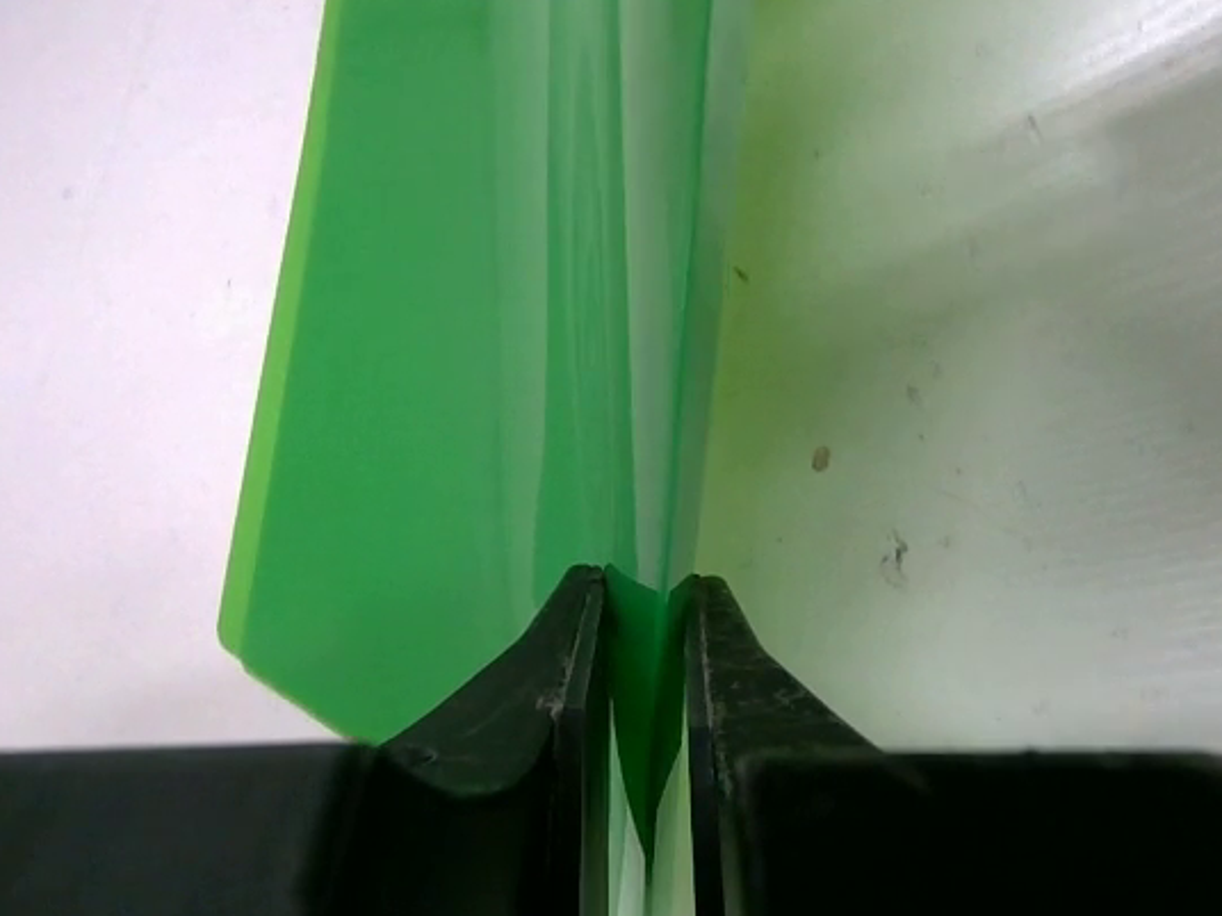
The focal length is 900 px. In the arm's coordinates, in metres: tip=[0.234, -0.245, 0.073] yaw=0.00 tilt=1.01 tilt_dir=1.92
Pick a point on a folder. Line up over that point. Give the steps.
Folder: at (463, 345)
Where the gripper would land: (796, 573)
Offset right in the picture ~ -0.098 m
Offset up in the picture ~ 0.061 m
Picture right, in the arm's axes = (cos(yaw), sin(yaw)) = (cos(0.00), sin(0.00)) = (1.000, 0.000)
Picture up, in the arm's axes = (-sin(yaw), cos(yaw)) = (0.000, 1.000)
Move = offset right * picture right + offset up * picture up = -0.098 * (1.000, 0.000) + 0.061 * (0.000, 1.000) = (-0.098, 0.061) m
Goal = tip + move = (0.234, -0.245) + (-0.098, 0.061) = (0.136, -0.184) m
Distance to move = sqrt((-0.098)**2 + 0.061**2) = 0.115 m
Lined up before the move (within 0.02 m)? 0.115 >= 0.02, so no
